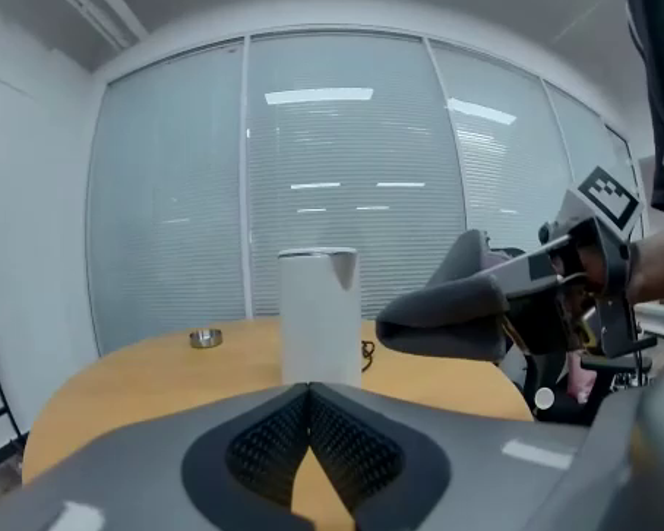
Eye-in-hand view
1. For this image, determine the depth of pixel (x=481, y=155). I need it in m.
1.06
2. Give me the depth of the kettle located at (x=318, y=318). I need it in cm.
30
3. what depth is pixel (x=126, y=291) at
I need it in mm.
898
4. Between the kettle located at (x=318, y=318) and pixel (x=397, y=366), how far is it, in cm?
28
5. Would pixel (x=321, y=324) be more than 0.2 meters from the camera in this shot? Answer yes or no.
Yes.
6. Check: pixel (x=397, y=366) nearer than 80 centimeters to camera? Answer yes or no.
Yes.
